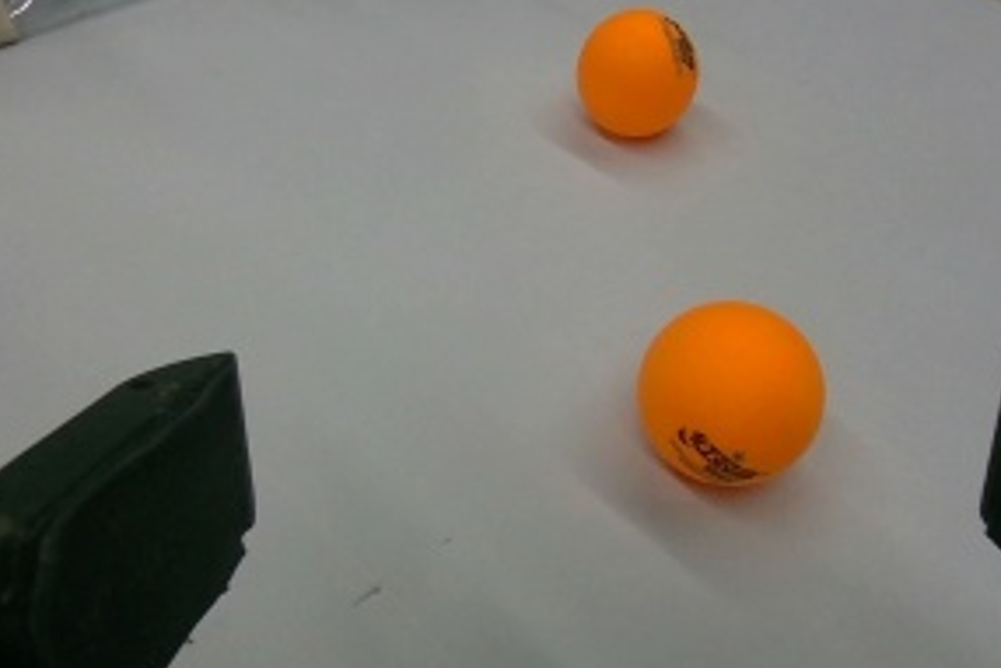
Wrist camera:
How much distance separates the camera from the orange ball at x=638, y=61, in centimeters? 23.4
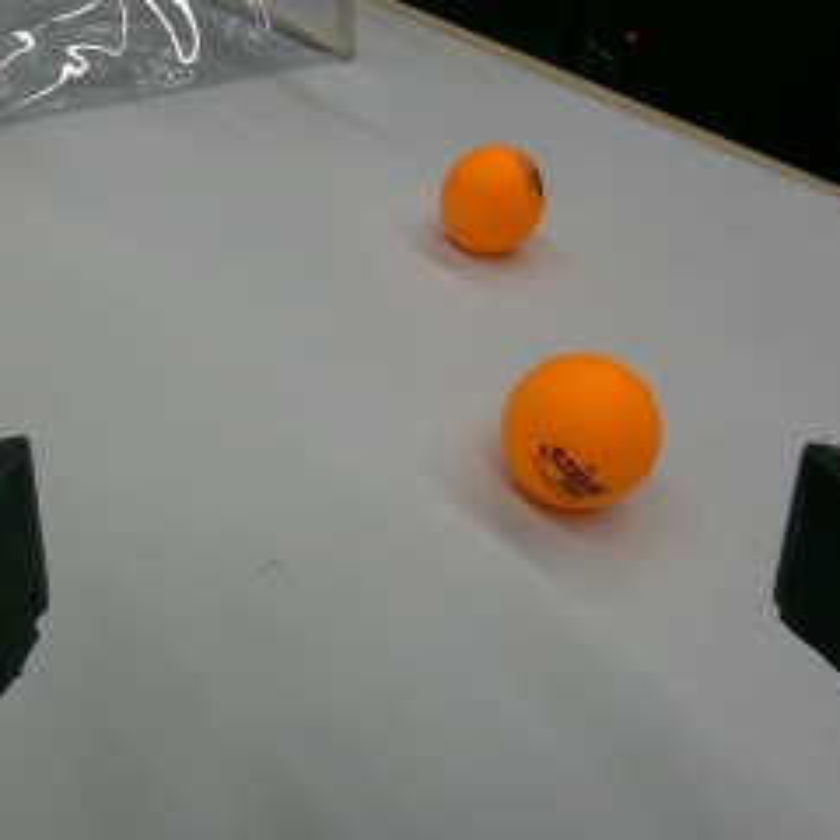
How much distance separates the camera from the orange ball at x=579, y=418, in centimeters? 18.1
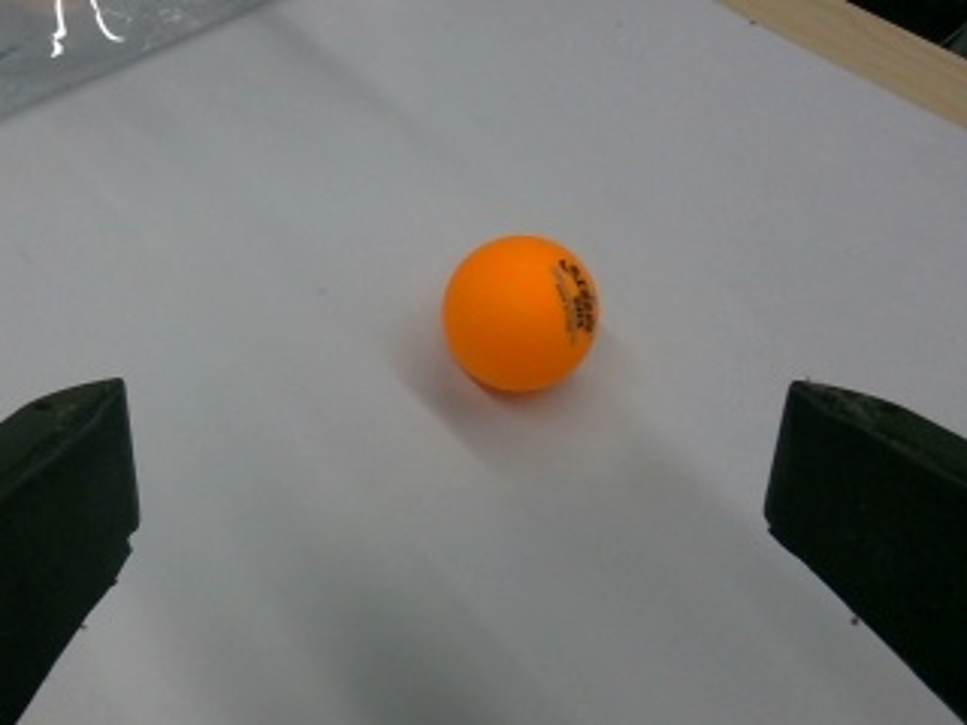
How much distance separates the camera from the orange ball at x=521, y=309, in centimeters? 15.3
